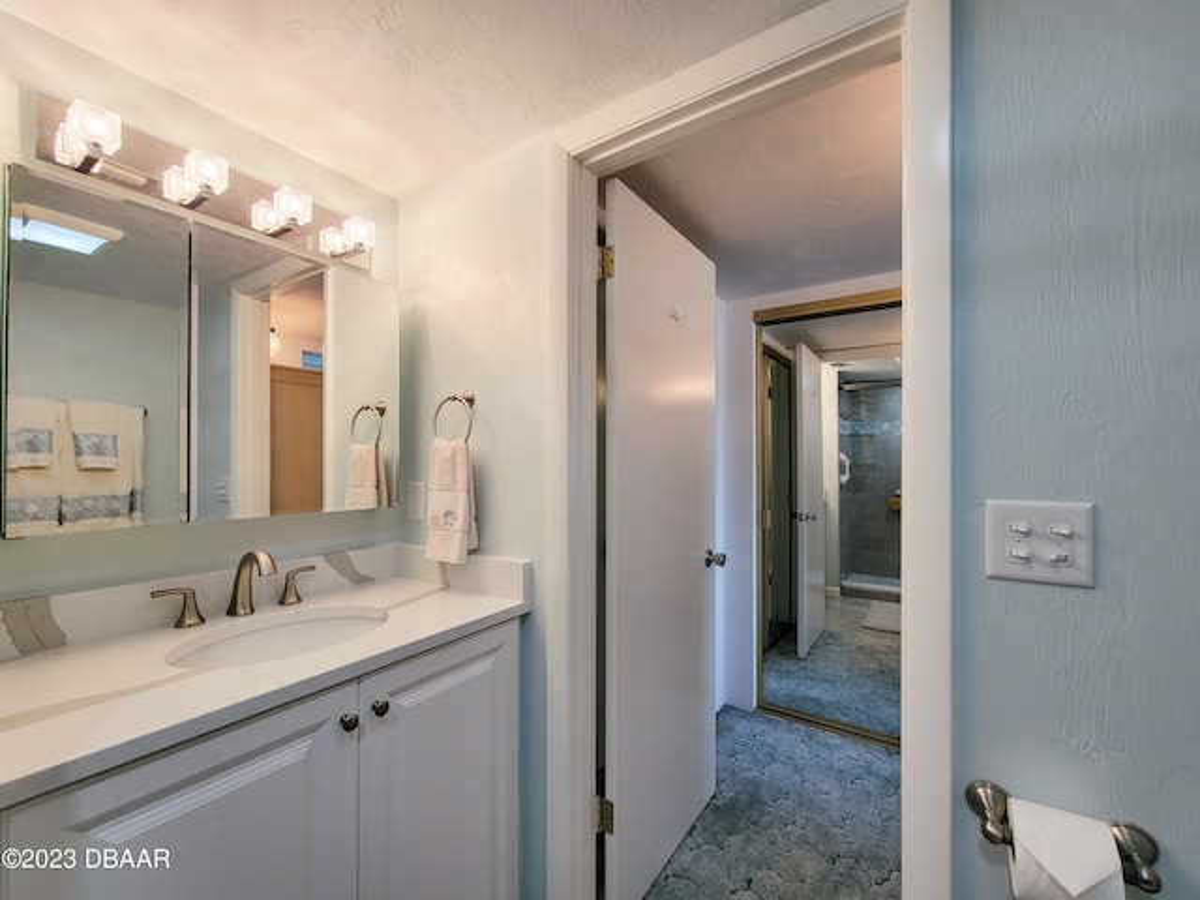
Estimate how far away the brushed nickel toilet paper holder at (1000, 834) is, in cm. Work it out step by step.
Endpoints: (968, 806), (1158, 863)
True span: about 27.3 cm
Apparent span = sqrt((1158 - 968)^2 + (863 - 806)^2) = 198 px
Focal length: about 480 px
Distance = focal length * true span / apparent span = 480 * 27.3 / 198 = 66.2 cm
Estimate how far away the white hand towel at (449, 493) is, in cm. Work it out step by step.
Endpoints: (452, 440), (451, 564)
True span: about 34.3 cm
Apparent span = sqrt((452 - 451)^2 + (564 - 440)^2) = 124 px
Distance = focal length * true span / apparent span = 480 * 34.3 / 124 = 132.8 cm
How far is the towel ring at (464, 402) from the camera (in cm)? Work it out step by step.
Endpoints: (466, 391), (466, 443)
True span: about 15.2 cm
Apparent span = 443 - 391 = 52 px
Distance = focal length * true span / apparent span = 480 * 15.2 / 52 = 140.3 cm
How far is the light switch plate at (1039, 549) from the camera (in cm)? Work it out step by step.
Endpoints: (984, 543), (1094, 543)
True span: about 16.3 cm
Apparent span = 1094 - 984 = 110 px
Distance = focal length * true span / apparent span = 480 * 16.3 / 110 = 71.1 cm
